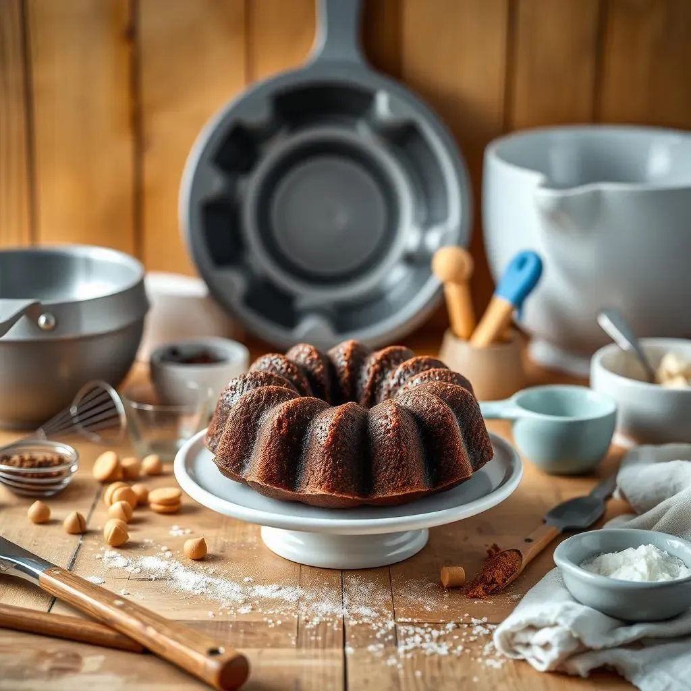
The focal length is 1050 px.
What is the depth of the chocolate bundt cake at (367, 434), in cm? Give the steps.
Edge pixels: (205, 439), (485, 421)
Physical span ≈ 26.9 cm
Apparent span = √((485 - 205)² + (439 - 421)²) = 281 px
Depth = focal length · physical span / apparent span = 1050 · 26.9 / 281 = 100.5 cm
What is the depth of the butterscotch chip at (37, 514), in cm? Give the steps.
Edge pixels: (38, 500), (38, 524)
Physical span ≈ 2.6 cm
Apparent span = 524 - 500 = 24 px
Depth = focal length · physical span / apparent span = 1050 · 2.6 / 24 = 113.8 cm
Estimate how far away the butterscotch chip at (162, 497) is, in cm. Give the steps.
Edge pixels: (148, 496), (181, 496)
Physical span ≈ 3.7 cm
Apparent span = 181 - 148 = 33 px
Depth = focal length · physical span / apparent span = 1050 · 3.7 / 33 = 117.7 cm
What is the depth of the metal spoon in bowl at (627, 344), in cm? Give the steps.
Edge pixels: (599, 313), (655, 377)
Physical span ≈ 11.3 cm
Apparent span = √((655 - 599)² + (377 - 313)²) = 85 px
Depth = focal length · physical span / apparent span = 1050 · 11.3 / 85 = 139.6 cm
